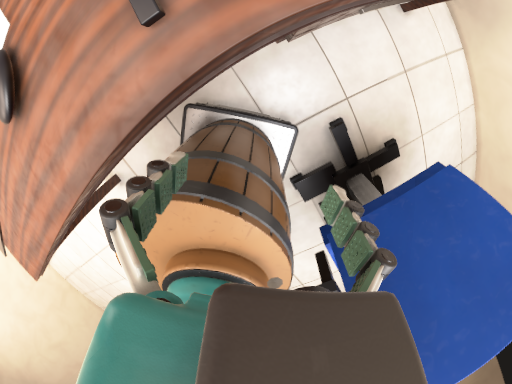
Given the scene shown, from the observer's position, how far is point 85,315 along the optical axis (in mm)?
2042

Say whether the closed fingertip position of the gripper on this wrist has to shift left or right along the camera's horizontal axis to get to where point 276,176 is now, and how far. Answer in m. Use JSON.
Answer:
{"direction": "right", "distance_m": 0.047}

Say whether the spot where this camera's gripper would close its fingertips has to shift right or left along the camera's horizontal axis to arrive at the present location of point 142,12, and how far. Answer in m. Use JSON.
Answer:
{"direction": "left", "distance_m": 0.083}

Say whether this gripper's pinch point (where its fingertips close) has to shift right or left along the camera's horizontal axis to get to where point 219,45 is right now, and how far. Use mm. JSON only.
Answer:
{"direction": "left", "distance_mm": 28}

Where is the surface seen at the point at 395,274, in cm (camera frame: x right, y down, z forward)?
(28.2, 16.7, 31.7)

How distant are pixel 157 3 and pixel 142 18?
0.61 inches

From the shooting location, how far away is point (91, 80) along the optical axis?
0.119 metres

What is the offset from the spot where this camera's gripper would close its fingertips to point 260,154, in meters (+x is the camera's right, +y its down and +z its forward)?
(0.009, -0.085, 0.335)

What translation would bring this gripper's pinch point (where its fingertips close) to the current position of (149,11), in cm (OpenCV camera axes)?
(-7.7, -12.1, -6.2)

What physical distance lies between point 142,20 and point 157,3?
17 mm

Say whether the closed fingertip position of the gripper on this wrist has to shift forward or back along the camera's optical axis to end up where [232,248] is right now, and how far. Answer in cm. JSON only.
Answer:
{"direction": "forward", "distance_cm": 15.0}

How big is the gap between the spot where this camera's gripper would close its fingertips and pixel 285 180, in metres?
0.933

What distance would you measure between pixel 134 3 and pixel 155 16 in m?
0.024

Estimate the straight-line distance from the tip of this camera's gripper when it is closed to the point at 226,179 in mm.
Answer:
178

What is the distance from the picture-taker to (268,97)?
850 millimetres

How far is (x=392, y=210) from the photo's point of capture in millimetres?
436

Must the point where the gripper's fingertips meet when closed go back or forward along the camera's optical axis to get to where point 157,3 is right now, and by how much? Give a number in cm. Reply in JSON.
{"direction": "back", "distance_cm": 6.3}

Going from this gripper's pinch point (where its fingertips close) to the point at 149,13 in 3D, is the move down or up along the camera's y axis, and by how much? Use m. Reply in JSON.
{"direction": "up", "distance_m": 0.120}

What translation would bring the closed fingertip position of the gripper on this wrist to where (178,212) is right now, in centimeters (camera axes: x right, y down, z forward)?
(-11.0, 3.5, 11.7)

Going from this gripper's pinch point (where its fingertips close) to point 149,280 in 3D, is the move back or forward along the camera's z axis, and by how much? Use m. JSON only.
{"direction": "back", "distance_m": 0.091}
